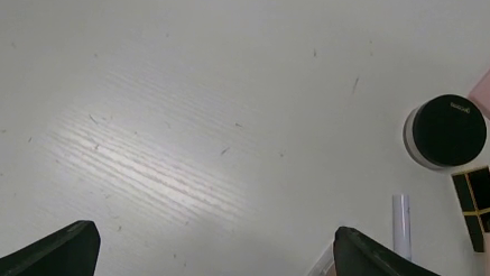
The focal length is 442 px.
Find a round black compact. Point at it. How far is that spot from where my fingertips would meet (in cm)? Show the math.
Where the fingertips would meet: pixel (213, 234), depth ≈ 14.9 cm
Round black compact: pixel (446, 131), depth ≈ 37.0 cm
Ahead = object depth - fingertip depth = 37.0 - 14.9 = 22.1 cm
Right of the fingertips ≈ 18.8 cm
Down from the fingertips ≈ -6.1 cm
Total distance = sqrt(ahead^2 + right^2 + down^2) = sqrt(22.1^2 + 18.8^2 + (-6.1)^2) = 29.6 cm
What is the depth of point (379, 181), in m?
0.389
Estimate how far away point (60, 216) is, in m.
0.369
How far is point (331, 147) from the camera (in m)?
0.389
